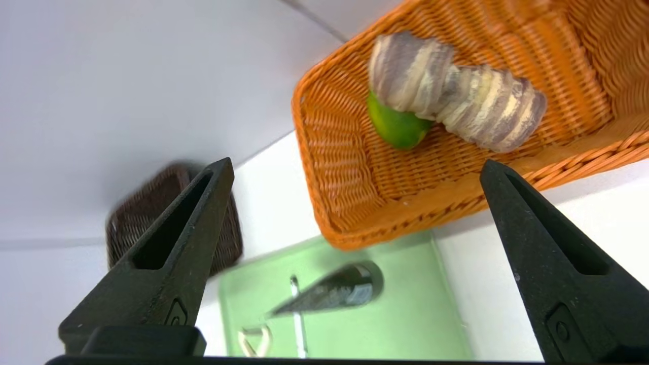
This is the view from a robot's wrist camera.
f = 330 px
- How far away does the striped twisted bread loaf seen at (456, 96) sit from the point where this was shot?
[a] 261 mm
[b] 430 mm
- a
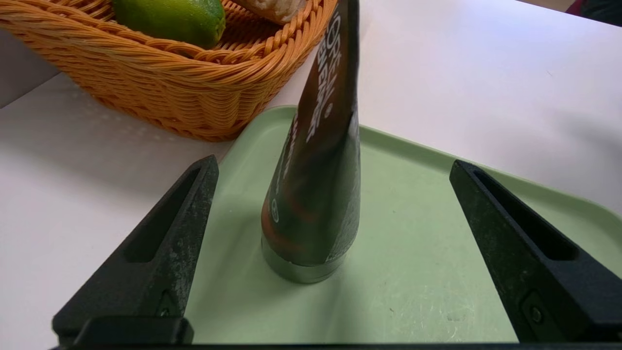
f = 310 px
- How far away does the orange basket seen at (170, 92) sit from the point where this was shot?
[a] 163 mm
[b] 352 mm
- a
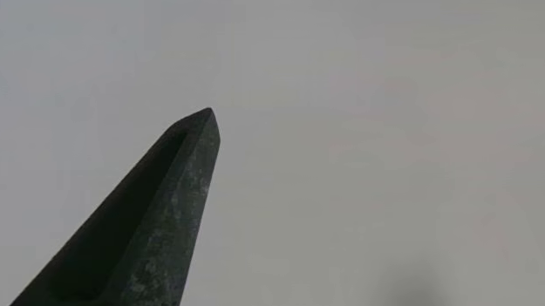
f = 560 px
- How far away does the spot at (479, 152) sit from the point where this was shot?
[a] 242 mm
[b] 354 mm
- a
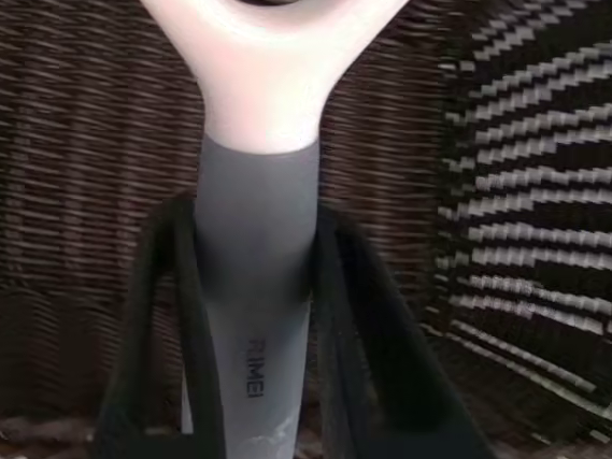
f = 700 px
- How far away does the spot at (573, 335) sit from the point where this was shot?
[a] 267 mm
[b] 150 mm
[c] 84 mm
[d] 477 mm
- a
